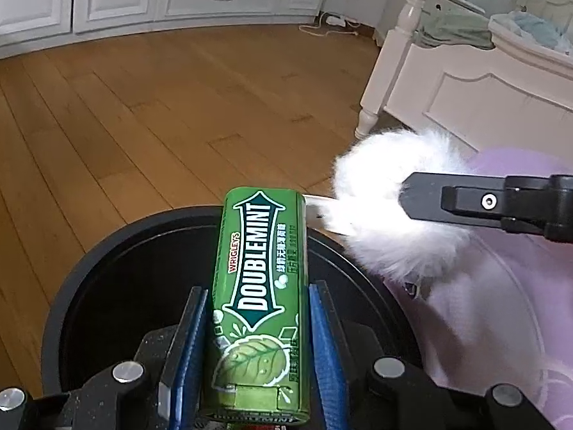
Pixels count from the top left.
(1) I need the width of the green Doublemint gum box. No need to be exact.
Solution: 26 millimetres
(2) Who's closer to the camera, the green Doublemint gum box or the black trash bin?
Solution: The green Doublemint gum box
